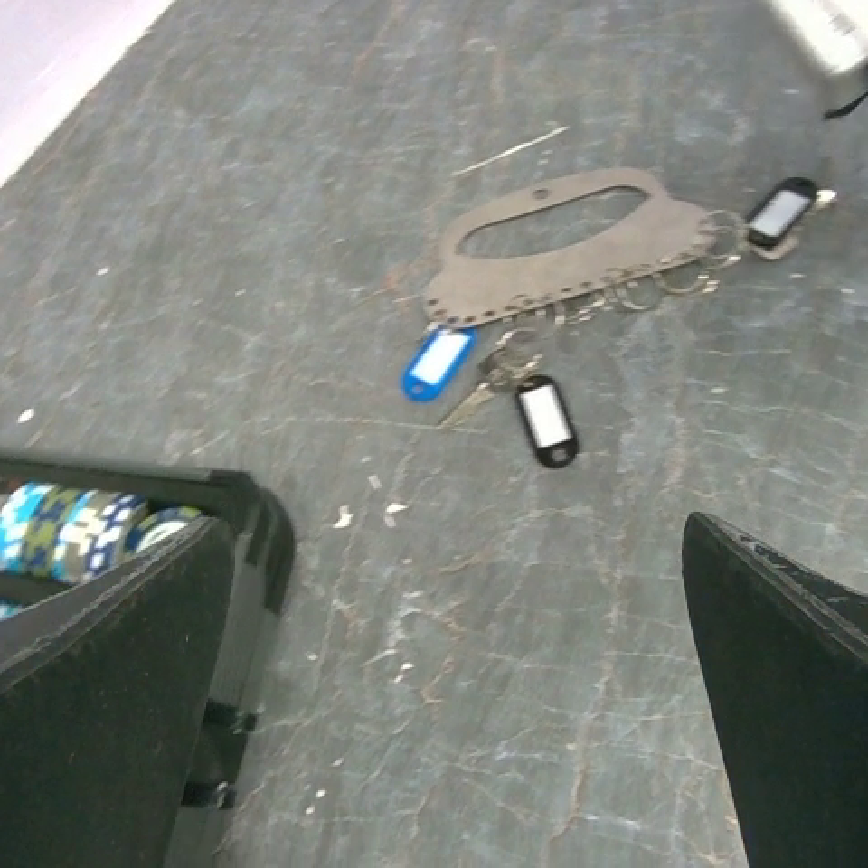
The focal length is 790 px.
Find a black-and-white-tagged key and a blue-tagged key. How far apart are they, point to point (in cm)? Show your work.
Black-and-white-tagged key: at (539, 398), depth ≈ 37.0 cm
Blue-tagged key: at (449, 344), depth ≈ 39.2 cm
Offset across the image ≈ 5.1 cm
Depth offset = 39.2 − 37.0 = 2.2 cm
Distance = √(offset across the image² + depth offset²) = √(5.1² + 2.2²) = 5.6 cm
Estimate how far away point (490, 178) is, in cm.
43.8
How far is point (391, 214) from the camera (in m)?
0.441
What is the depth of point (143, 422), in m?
0.413
